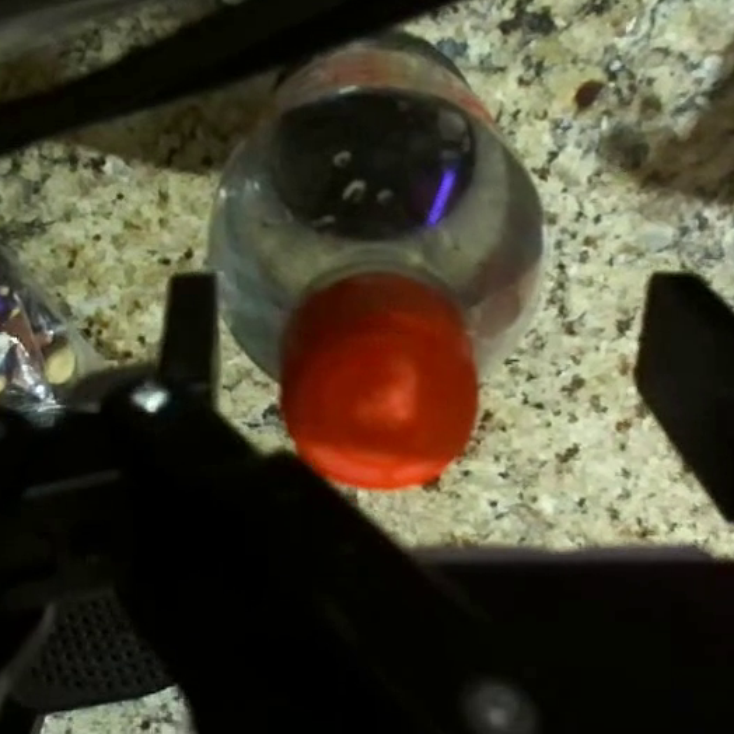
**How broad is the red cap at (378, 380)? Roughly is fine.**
I'd say 3 centimetres.

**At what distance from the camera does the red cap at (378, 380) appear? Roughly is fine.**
About 14 centimetres from the camera.

